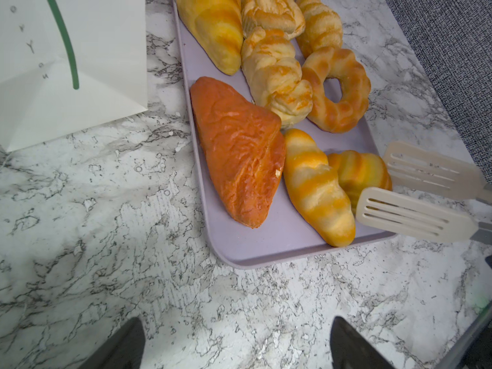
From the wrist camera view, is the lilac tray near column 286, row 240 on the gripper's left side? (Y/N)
N

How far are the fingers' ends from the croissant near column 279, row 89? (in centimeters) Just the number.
22.9

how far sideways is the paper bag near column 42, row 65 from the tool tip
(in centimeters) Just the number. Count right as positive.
-11.4

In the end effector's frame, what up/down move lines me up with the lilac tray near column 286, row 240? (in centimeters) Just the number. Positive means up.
-4.7

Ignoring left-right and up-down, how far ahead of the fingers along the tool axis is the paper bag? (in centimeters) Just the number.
9.3

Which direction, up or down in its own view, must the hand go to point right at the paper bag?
up

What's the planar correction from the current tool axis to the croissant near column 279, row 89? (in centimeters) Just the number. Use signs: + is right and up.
5.2, 8.2

